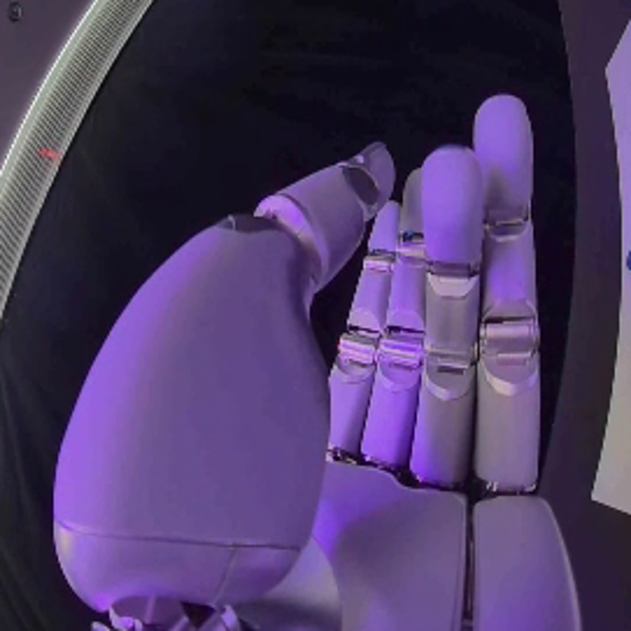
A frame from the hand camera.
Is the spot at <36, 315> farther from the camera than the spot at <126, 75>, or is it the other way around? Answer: the spot at <126, 75>
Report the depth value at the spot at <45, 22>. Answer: about 39.0 in
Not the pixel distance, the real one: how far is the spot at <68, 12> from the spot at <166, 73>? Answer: about 37.0 in
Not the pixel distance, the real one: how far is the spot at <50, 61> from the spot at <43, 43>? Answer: about 4.0 in
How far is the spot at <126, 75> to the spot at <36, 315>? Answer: about 39.9 in
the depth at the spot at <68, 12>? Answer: about 42.0 in
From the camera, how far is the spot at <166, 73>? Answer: about 40.9 in
